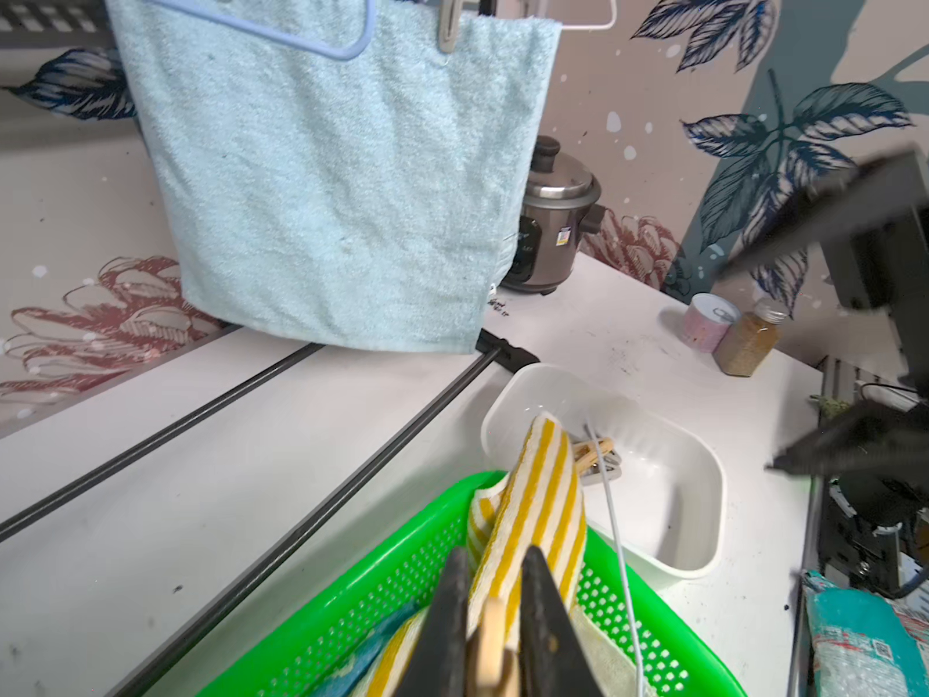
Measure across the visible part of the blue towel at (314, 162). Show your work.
Physical span ≈ 24.9 cm
Endpoints: (292, 337), (328, 59)
Apparent span = √((328 - 292)² + (337 - 59)²) = 280 px
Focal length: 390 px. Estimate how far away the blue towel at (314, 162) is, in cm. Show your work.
Depth = focal length × physical span / apparent span = 390 × 24.9 / 280 = 34.7 cm
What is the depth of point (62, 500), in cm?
35.7
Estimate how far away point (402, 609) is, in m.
0.301
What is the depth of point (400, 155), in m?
0.348
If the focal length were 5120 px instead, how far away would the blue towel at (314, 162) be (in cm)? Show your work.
Depth = focal length × physical span / apparent span = 5120 × 24.9 / 280 = 455.3 cm
